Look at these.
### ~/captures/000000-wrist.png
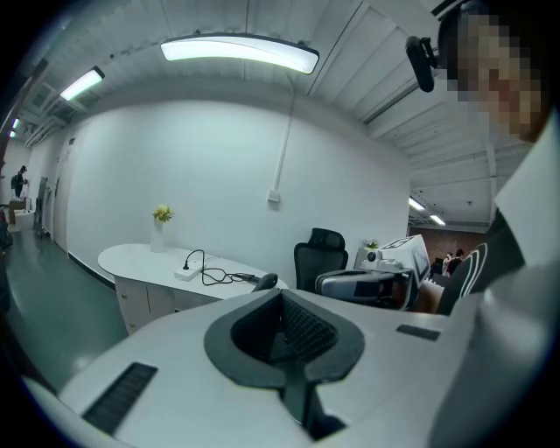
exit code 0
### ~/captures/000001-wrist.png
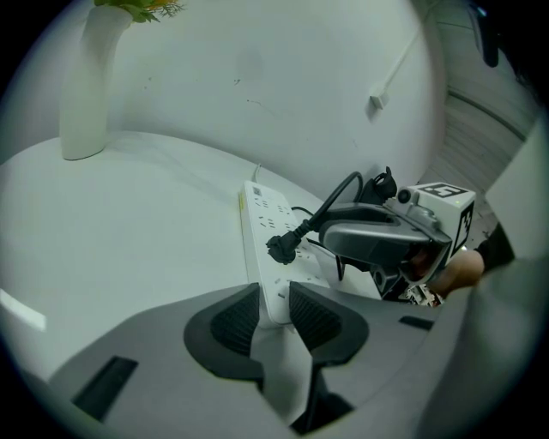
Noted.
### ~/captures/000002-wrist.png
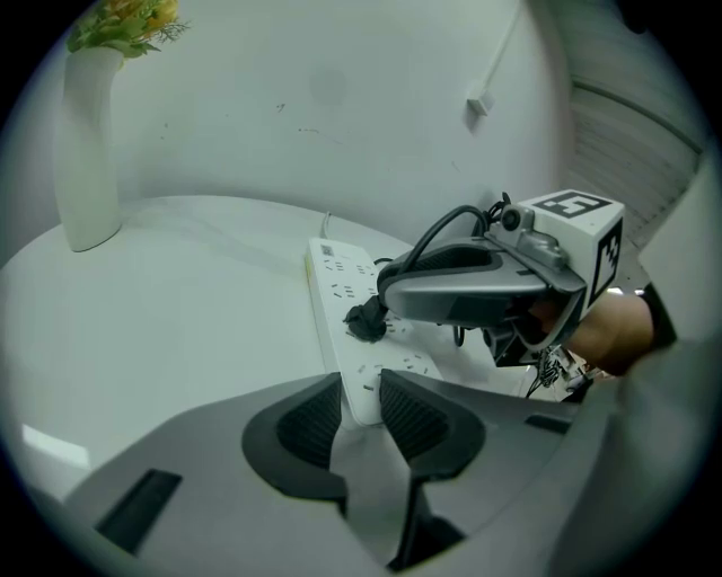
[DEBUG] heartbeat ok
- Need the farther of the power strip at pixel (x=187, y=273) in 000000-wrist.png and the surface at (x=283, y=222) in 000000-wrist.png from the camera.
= surface at (x=283, y=222) in 000000-wrist.png
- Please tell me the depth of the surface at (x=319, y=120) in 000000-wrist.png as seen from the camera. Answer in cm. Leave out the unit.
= 111.4
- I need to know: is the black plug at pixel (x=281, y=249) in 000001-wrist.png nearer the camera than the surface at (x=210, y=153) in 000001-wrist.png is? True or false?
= True.
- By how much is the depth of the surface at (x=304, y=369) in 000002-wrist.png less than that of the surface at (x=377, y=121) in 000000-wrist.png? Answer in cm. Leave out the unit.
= 95.2
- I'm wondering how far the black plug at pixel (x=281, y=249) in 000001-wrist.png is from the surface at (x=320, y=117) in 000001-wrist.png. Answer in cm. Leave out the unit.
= 51.0
